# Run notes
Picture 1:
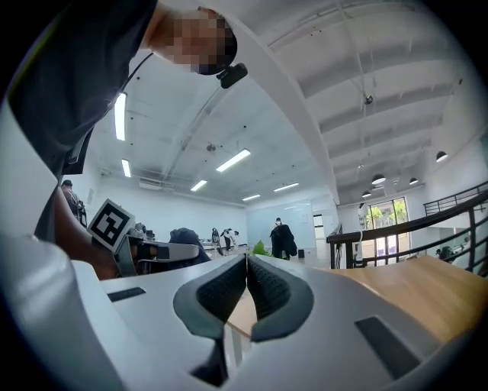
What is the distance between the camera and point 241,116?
2.4 metres
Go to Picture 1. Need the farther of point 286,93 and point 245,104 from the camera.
point 245,104
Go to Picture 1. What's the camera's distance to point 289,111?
0.9 metres
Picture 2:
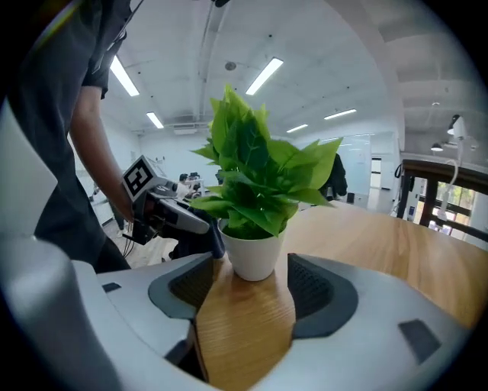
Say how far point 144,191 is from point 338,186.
2.1 metres
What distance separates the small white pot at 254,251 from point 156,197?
0.2 metres
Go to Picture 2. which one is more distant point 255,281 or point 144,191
point 255,281
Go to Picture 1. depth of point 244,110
2.3 metres
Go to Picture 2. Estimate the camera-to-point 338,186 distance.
1.5 metres
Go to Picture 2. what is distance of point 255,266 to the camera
0.2 metres
